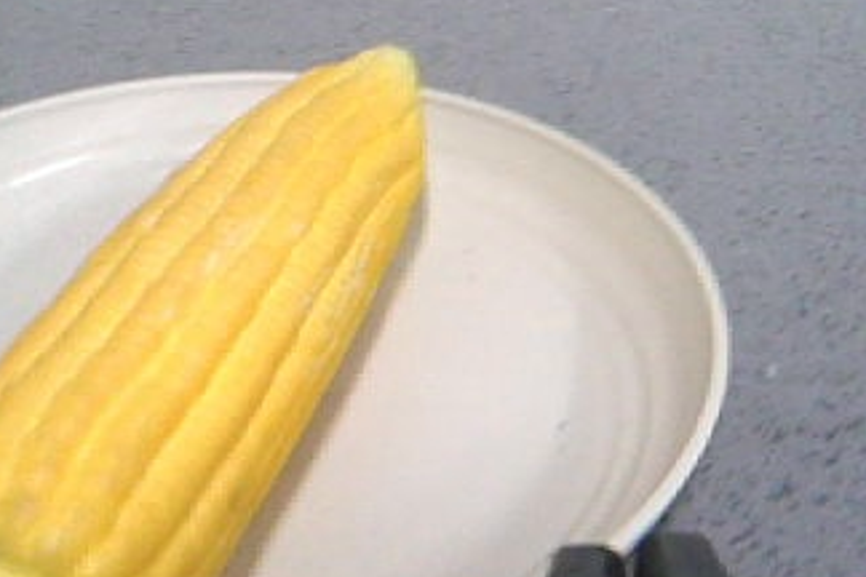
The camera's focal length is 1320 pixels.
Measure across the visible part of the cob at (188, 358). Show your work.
Real size ≈ 4.7 cm
Edges: (83, 268), (292, 447)
Size in the image = √((292 - 83)² + (447 - 268)²) = 275 px
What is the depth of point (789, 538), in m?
0.256
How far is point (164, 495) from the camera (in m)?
0.199
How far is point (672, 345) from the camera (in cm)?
27.2
